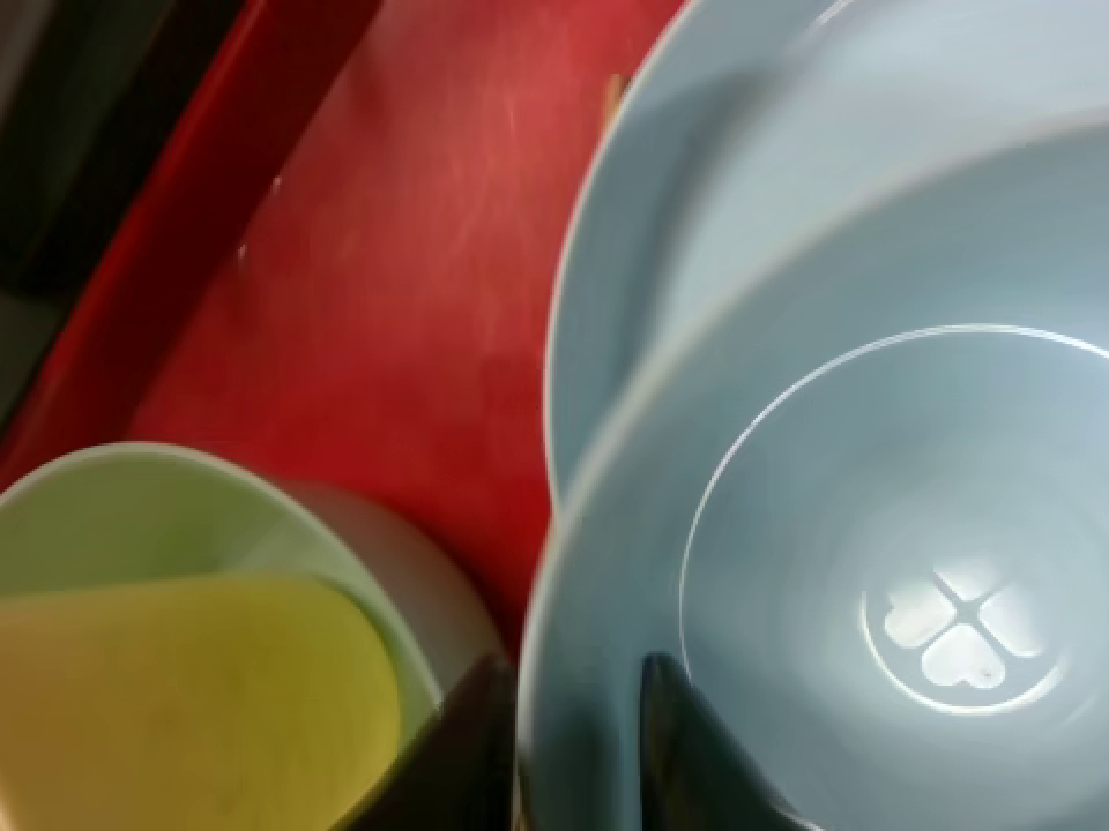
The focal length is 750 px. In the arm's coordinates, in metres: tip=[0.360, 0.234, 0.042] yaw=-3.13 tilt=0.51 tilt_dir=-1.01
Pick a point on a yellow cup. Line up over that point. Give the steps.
Yellow cup: pixel (169, 705)
Spot straight below the gripper: (573, 688)
Offset right in the image ≈ -0.050 m
Offset up in the image ≈ -0.003 m
Image right, in the arm's axes = (cos(yaw), sin(yaw)) = (cos(-3.13), sin(-3.13)) = (-1.000, -0.012)
Image up, in the arm's axes = (-sin(yaw), cos(yaw)) = (0.012, -1.000)
Move = offset right × image right + offset up × image up = -0.050 × (-1.000, -0.012) + (-0.003) × (0.012, -1.000) = (0.050, 0.004) m
Target = tip + move = (0.360, 0.234) + (0.050, 0.004) = (0.410, 0.238) m
Length of the move = √(0.050² + 0.004²) = 0.050 m
Lined up to begin with (within 0.02 m)? 0.050 ≥ 0.02, so no
